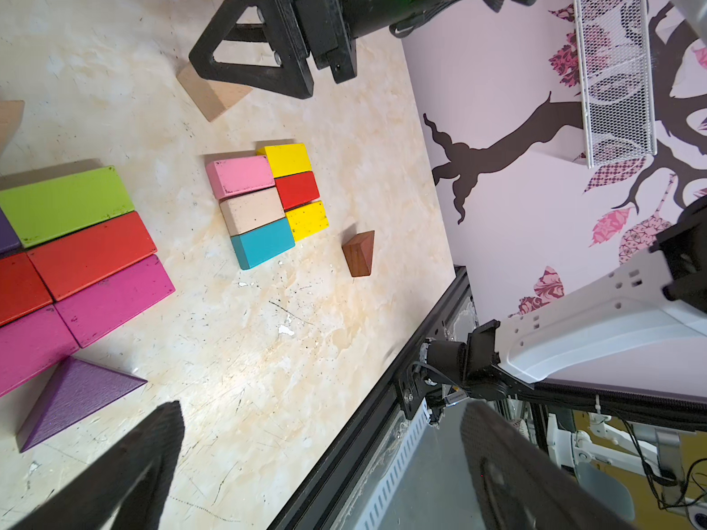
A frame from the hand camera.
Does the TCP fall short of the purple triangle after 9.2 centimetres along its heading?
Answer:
no
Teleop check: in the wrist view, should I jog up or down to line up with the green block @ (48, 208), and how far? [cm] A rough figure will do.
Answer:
up 3 centimetres
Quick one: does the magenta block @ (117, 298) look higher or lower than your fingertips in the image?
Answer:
higher
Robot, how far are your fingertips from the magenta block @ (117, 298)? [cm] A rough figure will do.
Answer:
16 centimetres
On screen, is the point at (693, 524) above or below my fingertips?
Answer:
below
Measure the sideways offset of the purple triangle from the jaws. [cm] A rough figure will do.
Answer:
left 12 centimetres
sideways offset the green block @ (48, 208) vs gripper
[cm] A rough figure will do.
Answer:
left 15 centimetres
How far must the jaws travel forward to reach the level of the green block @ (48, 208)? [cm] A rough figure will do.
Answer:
10 centimetres
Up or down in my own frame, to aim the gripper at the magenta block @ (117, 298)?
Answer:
down
